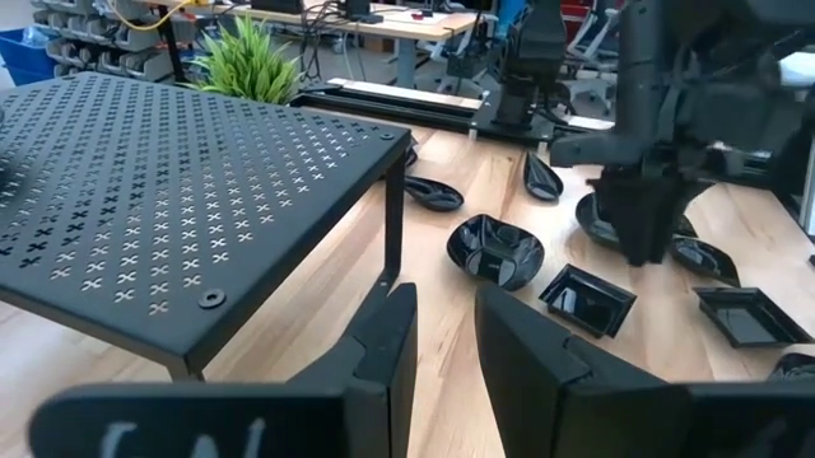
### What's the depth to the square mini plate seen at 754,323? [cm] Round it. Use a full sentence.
Along the camera's viewing axis, the square mini plate seen at 754,323 is 33 centimetres out.

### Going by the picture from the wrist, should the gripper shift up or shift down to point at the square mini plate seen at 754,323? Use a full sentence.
Per the wrist feed, pointing the jaws at the square mini plate seen at 754,323 needs a move down.

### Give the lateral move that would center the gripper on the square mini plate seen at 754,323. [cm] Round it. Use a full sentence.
In the left-right direction, the square mini plate seen at 754,323 is displaced from the claw by 27 centimetres to the right.

